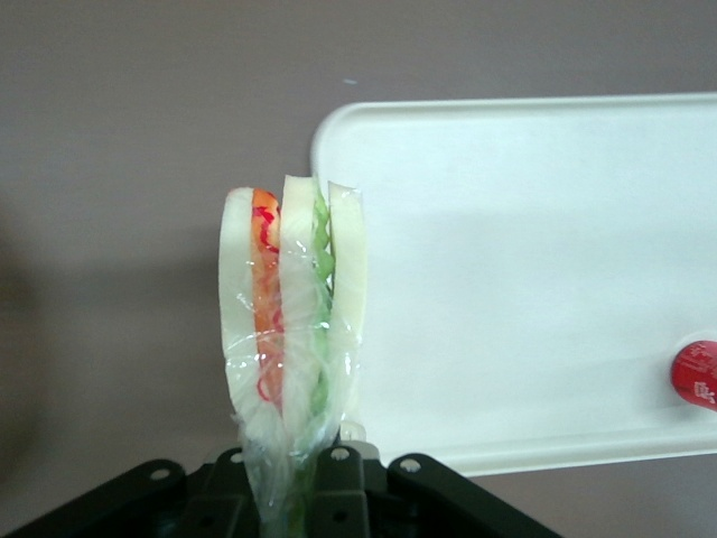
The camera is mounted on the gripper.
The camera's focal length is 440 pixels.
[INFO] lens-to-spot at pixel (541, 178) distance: 12 inches
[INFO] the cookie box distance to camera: No cookie box visible
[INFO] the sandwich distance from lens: 5 inches
